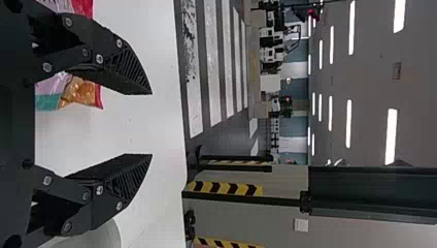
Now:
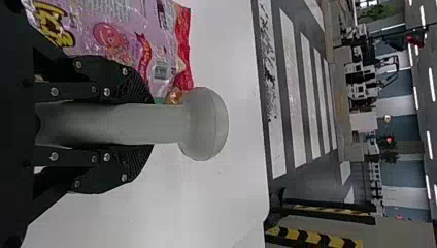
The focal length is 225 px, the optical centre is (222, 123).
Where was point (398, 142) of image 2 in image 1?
[293, 100]
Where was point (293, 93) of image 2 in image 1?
[211, 52]
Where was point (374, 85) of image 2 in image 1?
[281, 50]
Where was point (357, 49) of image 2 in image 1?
[270, 14]
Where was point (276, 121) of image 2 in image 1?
[194, 82]
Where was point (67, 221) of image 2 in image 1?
out of view
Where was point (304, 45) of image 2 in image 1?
[224, 3]
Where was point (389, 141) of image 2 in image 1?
[287, 99]
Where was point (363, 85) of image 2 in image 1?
[272, 49]
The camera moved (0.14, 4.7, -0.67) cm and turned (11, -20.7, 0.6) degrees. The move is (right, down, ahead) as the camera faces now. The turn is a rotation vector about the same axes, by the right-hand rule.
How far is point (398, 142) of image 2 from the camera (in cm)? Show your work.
Same point in image 1: (293, 100)
Lens distortion: small
Corrected for the turn = (293, 100) rotated by (-11, 20.7, -0.6) degrees = (399, 142)
Shift in x = 399 - 398 = 1 px, too small to triangulate
Depth by eye ≈ 1212.8 cm
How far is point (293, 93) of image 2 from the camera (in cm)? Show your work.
Same point in image 1: (211, 52)
Lens distortion: small
Corrected for the turn = (211, 52) rotated by (-11, 20.7, -0.6) degrees = (293, 95)
Shift in y = 95 - 93 = 2 px, too small to triangulate
Depth by eye ≈ 325.0 cm
